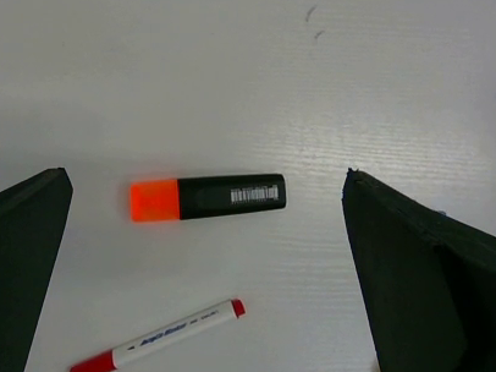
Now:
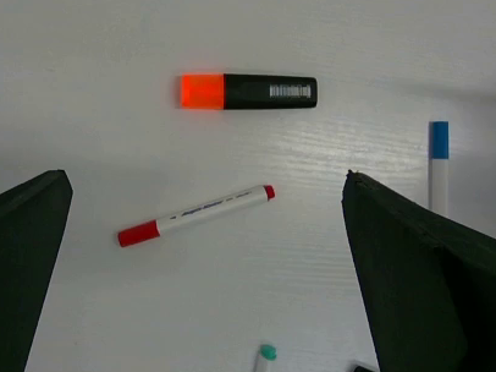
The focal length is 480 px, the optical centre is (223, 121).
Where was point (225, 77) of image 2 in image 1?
[179, 184]
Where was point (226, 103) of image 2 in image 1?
[183, 213]
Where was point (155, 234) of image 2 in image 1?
[112, 368]
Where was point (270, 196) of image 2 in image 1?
[240, 313]
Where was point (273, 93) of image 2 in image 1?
[235, 198]
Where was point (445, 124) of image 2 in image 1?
hidden
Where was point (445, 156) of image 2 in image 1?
hidden
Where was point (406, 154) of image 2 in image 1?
hidden
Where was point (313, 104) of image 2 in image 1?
[282, 205]
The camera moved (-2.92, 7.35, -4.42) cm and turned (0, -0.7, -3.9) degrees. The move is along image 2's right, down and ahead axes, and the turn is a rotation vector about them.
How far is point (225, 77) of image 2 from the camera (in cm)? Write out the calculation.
Match in image 1: (179, 184)
Lens distortion: small
Without the rotation = (179, 184) rotated by (0, 0.7, 3.9) degrees = (181, 181)
Shift in y = 181 - 77 = 104 px
Pixels from centre = 181 - 121 = 60 px
Depth = (focal length * move down - pixels from centre * move ahead) / shift = (480 * 7.35 - 60 * (-4.42)) / 104 = (3528 - (-265.2)) / 104 = 3793.2 / 104 = 36.5 cm
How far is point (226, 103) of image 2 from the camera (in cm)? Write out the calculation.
Match in image 1: (183, 213)
Lens distortion: small
Without the rotation = (183, 213) rotated by (0, 0.7, 3.9) degrees = (183, 210)
Shift in y = 210 - 103 = 107 px
Pixels from centre = 210 - 121 = 89 px
Depth = (focal length * move down - pixels from centre * move ahead) / shift = (480 * 7.35 - 89 * (-4.42)) / 107 = (3528 - (-393.38)) / 107 = 3921.38 / 107 = 36.6 cm
